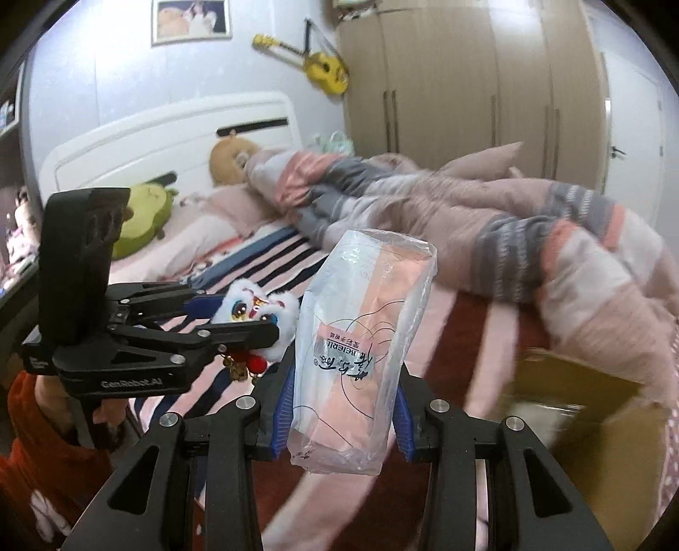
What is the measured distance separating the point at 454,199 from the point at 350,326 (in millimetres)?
592

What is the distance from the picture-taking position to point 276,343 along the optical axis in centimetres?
16.5

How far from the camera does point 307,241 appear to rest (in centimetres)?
77.9

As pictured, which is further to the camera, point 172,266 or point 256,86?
point 256,86

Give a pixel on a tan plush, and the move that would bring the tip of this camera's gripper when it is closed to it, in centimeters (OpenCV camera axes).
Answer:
[231, 158], offset (-50.9, -65.4, 92.0)

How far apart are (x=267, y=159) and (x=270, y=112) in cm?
69.7

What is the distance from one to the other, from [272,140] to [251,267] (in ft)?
3.393

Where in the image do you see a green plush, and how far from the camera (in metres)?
[140, 216], 0.673 metres

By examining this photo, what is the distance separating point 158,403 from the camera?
337 mm

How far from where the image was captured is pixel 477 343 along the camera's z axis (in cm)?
37.5

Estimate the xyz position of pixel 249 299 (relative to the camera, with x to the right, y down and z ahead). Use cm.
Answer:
(-6.1, 0.7, 17.3)

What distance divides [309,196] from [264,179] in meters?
0.201

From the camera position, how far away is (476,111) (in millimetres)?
1346

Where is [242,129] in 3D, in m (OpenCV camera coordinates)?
(-0.505, -0.839, 1.121)

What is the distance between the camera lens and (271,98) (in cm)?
120.7

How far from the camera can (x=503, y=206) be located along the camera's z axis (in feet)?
1.626

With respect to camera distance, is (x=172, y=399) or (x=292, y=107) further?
(x=292, y=107)

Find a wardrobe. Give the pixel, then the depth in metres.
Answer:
(467, 85), 1.253 metres

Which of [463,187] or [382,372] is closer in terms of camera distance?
[382,372]

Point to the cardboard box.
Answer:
[593, 410]

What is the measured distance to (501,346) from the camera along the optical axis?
1.172ft
